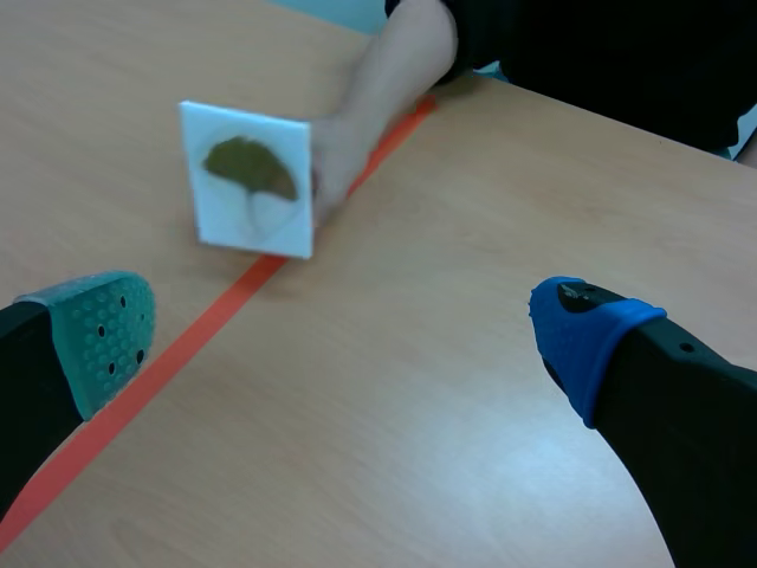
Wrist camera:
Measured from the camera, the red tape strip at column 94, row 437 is 291 millimetres away.
